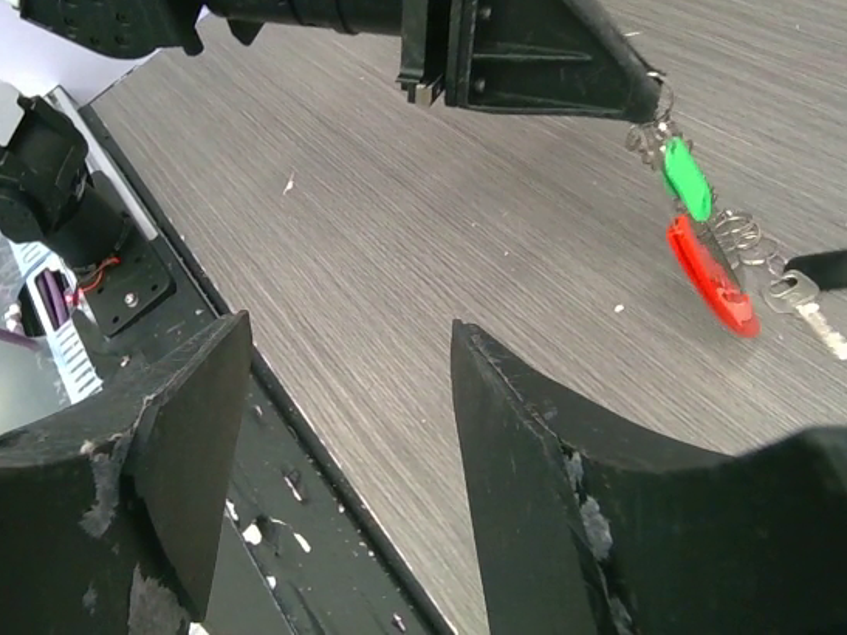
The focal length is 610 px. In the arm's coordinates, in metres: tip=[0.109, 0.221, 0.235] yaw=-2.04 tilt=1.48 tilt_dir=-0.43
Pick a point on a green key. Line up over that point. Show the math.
Green key: pixel (682, 171)
Where the gripper would land: (504, 518)
Offset right in the image ~ 0.109 m
Offset up in the image ~ 0.107 m
Image right, in the arm's axes = (cos(yaw), sin(yaw)) = (cos(-2.04), sin(-2.04)) = (-0.452, -0.892)
Image up, in the arm's axes = (-sin(yaw), cos(yaw)) = (0.892, -0.452)
Move = offset right * image right + offset up * image up = 0.109 * (-0.452, -0.892) + 0.107 * (0.892, -0.452) = (0.046, -0.146) m
Target = tip + move = (0.109, 0.221) + (0.046, -0.146) = (0.155, 0.075) m
Length of the move = sqrt(0.046**2 + (-0.146)**2) = 0.153 m
Lined up to begin with (within 0.02 m)? 0.153 >= 0.02, so no
